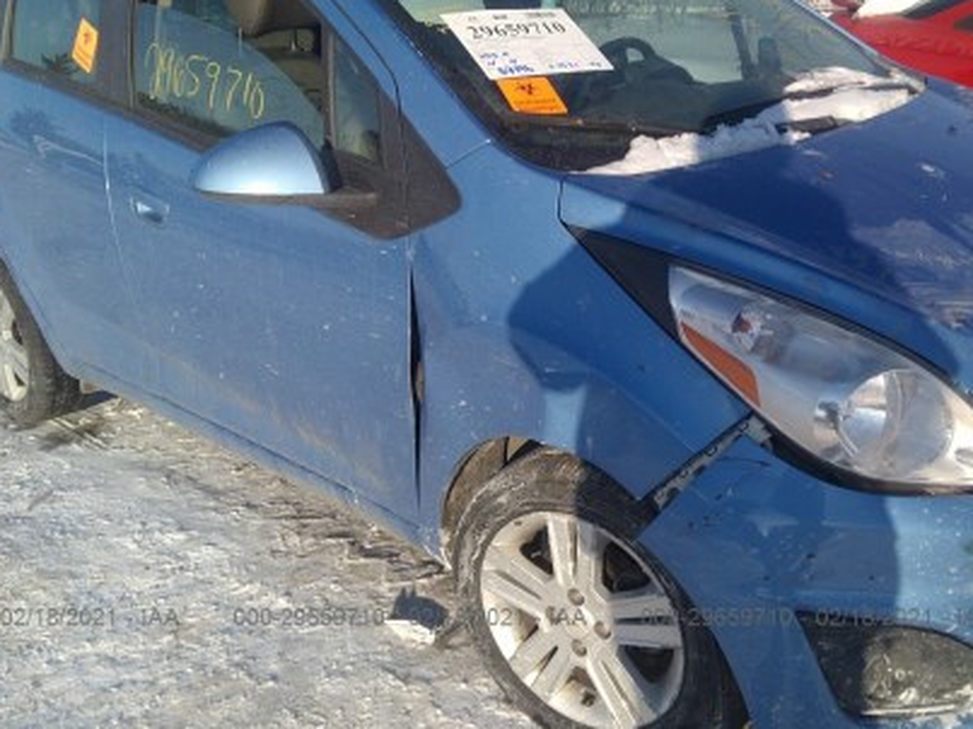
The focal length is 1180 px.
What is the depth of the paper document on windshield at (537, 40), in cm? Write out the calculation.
Edges: (441, 16), (613, 67)
Actual span ≈ 41.7 cm
Apparent span = √((613 − 441)² + (67 − 16)²) = 179 px
Depth = focal length × actual span / apparent span = 1180 × 41.7 / 179 = 274.9 cm
